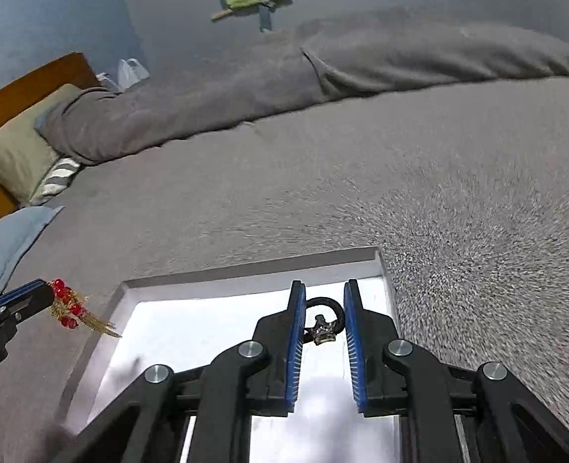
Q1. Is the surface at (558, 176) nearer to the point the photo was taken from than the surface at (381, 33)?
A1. Yep.

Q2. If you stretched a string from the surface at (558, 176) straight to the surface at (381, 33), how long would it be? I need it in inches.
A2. Around 21.4 inches.

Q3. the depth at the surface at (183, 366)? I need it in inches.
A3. Around 9.6 inches.

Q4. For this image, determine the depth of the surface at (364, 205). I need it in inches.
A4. Around 12.7 inches.

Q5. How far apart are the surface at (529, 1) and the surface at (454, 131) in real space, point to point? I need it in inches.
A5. Around 84.5 inches.

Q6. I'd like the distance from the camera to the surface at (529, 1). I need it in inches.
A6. Around 43.9 inches.

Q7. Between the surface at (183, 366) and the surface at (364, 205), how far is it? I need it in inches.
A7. Around 9.7 inches.

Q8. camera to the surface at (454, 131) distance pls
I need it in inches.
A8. Around 14.7 inches.

